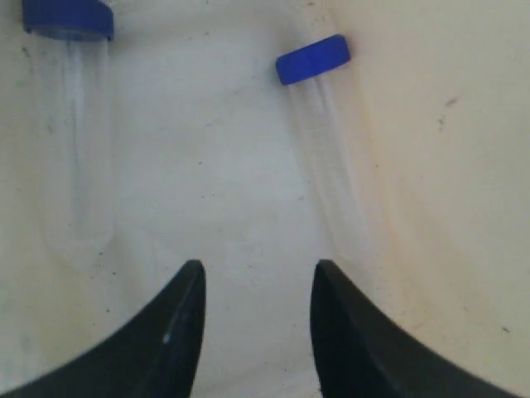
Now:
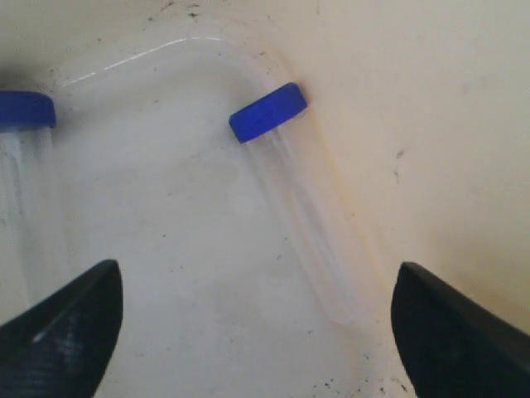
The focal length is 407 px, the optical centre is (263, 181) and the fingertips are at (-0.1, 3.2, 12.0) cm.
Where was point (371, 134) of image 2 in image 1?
[421, 85]
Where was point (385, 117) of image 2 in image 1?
[442, 68]
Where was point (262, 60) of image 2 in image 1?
[309, 10]
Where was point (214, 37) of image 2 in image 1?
out of view
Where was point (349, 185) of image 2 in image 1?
[382, 136]
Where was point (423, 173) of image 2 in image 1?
[471, 120]
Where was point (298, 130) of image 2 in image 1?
[338, 81]
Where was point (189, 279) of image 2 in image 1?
[217, 206]
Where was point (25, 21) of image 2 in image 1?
out of view
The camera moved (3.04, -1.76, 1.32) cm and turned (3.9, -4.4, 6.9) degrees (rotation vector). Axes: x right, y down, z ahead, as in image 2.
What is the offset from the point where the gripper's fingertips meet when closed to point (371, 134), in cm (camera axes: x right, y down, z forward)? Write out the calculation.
Match in image 1: (421, 85)
Lens distortion: small
Corrected for the turn = (421, 85) rotated by (-3.9, 4.4, -6.9) degrees = (444, 91)
Disparity in x = 444 - 371 = 73 px
Pixels from centre = 444 - 263 = 181 px
Depth = (focal length * move right - pixels from centre * move ahead) / disparity = (407 * 3.04 - 181 * 1.32) / 73 = (1237.28 - 238.92) / 73 = 998.36 / 73 = 13.7 cm
Right of the camera = (x - centre x) * depth / focal length = (371 - 263) * 13.7 / 407 = 3.6 cm
Down from the camera = (y - centre y) * depth / focal length = (134 - 181) * 13.7 / 407 = -1.6 cm
From the fingertips = (right, down, depth) - fingertips = (3.6, -1.6, 13.7) - (-0.1, 3.2, 12.0) = (3.7, -4.8, 1.7) cm
Is that point where the fingertips would close? no
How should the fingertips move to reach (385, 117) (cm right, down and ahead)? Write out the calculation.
Match in image 1: (442, 68)
Lens distortion: small
Corrected for the turn = (442, 68) rotated by (-3.9, 4.4, -6.9) degrees = (463, 71)
Disparity in x = 463 - 385 = 78 px
Pixels from centre = 463 - 263 = 200 px
Depth = (focal length * move right - pixels from centre * move ahead) / disparity = (407 * 3.04 - 200 * 1.32) / 78 = (1237.28 - 264) / 78 = 973.28 / 78 = 12.5 cm
Right of the camera = (x - centre x) * depth / focal length = (385 - 263) * 12.5 / 407 = 3.7 cm
Down from the camera = (y - centre y) * depth / focal length = (117 - 181) * 12.5 / 407 = -2.0 cm
From the fingertips = (right, down, depth) - fingertips = (3.7, -2.0, 12.5) - (-0.1, 3.2, 12.0) = (3.8, -5.2, 0.5) cm
Is that point where the fingertips would close? no
